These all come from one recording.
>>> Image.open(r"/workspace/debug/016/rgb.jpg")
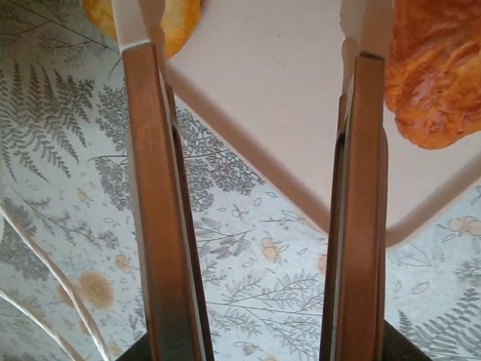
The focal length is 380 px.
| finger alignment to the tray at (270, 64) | Right 0.3 cm and up 4.5 cm |
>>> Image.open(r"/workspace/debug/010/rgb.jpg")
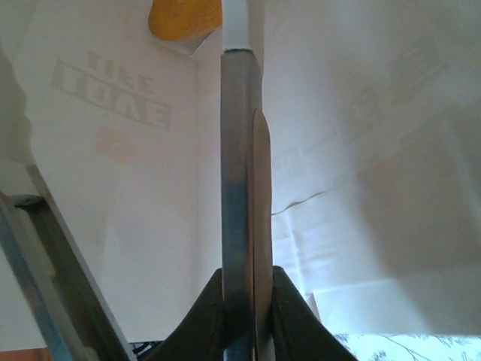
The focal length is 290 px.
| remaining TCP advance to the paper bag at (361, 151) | 11.3 cm |
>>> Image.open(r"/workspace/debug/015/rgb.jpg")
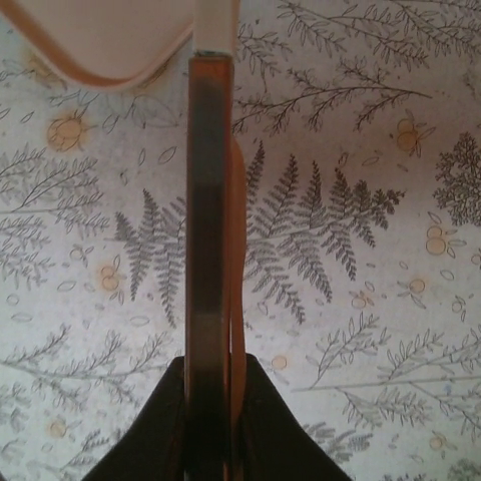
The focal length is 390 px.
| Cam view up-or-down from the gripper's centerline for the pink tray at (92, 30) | Up |
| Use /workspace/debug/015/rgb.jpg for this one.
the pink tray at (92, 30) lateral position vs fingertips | Left 5.9 cm |
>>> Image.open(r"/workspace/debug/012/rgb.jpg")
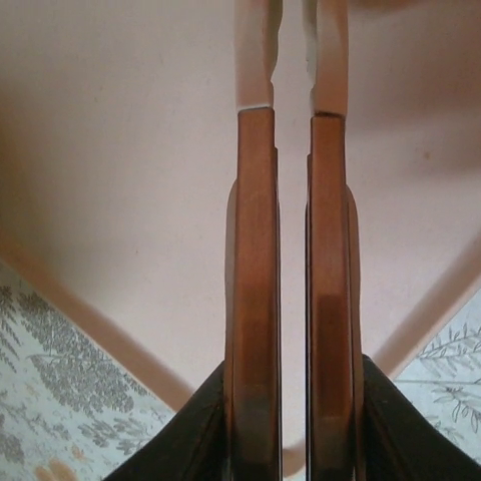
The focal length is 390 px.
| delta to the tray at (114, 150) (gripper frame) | Left 8.4 cm, up 2.8 cm and forward 11.5 cm |
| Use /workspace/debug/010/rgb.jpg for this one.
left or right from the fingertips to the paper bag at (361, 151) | Right |
